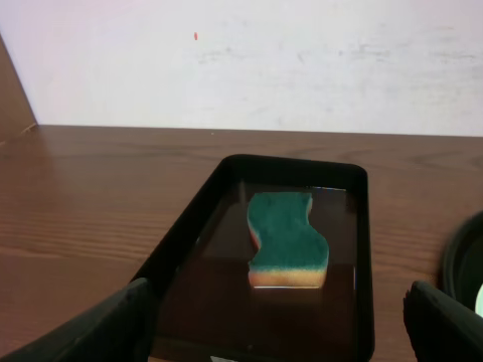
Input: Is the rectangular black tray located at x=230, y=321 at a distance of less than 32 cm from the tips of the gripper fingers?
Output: Yes.
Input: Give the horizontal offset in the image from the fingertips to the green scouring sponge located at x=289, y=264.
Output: Right by 0.7 cm.
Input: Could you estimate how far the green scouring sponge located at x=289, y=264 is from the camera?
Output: 29.2 cm.
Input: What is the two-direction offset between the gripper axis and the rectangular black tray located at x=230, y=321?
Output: Left by 4.2 cm / down by 15.2 cm.
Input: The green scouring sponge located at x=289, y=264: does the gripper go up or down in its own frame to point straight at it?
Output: Down.
